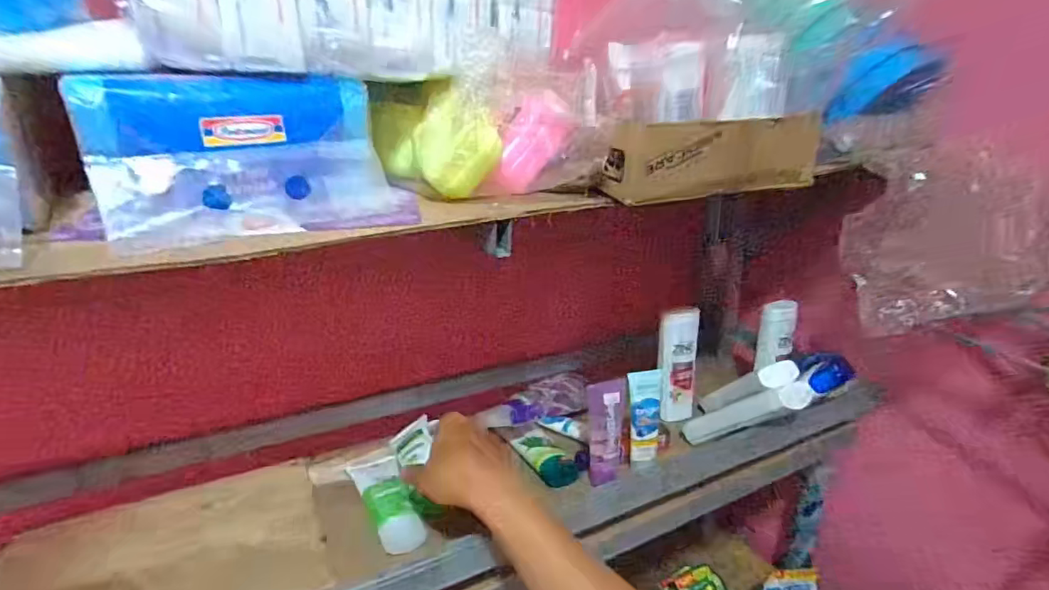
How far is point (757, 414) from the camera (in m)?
0.666
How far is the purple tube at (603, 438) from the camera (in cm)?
64.0
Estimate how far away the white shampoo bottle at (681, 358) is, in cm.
77.9
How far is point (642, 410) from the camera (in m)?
0.643
